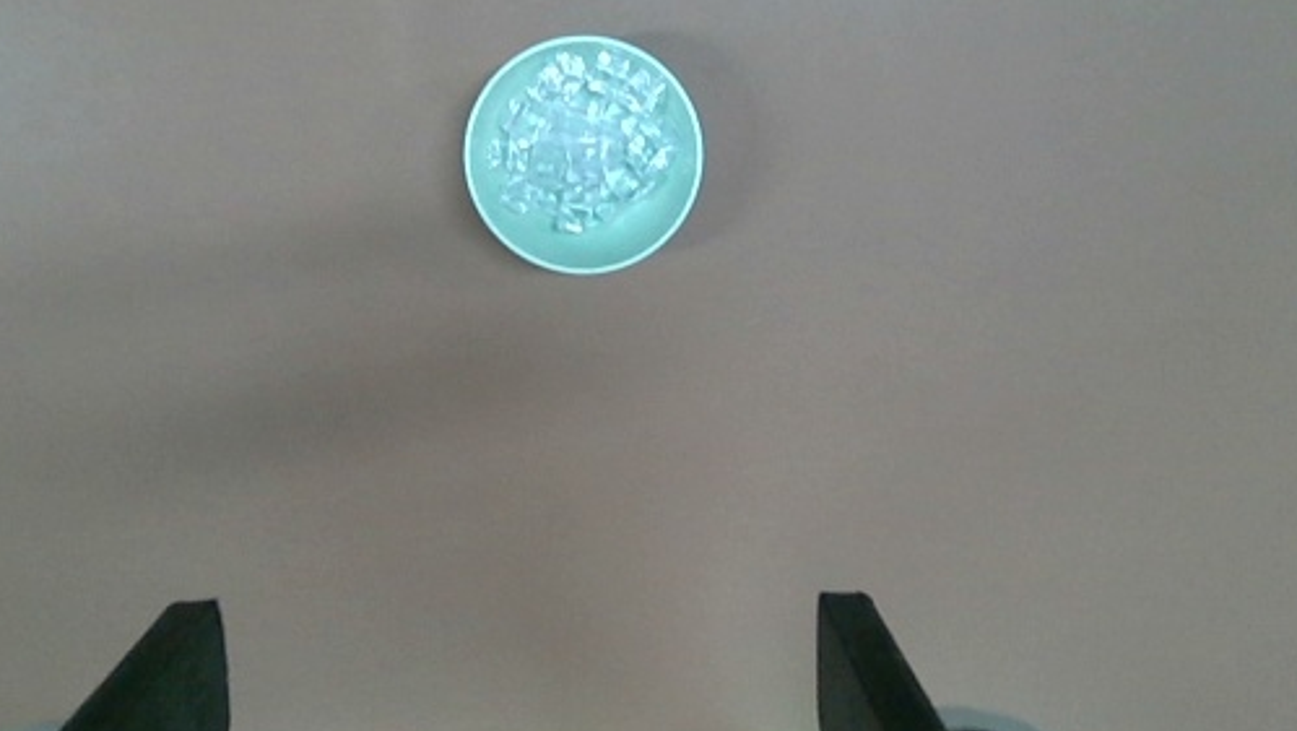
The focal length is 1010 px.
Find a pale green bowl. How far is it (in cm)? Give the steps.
Position in the image: (643, 230)
Edges: (584, 35), (584, 274)
Size in pixels = 274 - 35 = 239 px
Actual size ~ 13.9 cm
Depth = focal length * actual size / size in pixels = 1010 * 13.9 / 239 = 58.7 cm
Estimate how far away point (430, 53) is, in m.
0.610
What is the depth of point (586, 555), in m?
0.681
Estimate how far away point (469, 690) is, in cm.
70.6
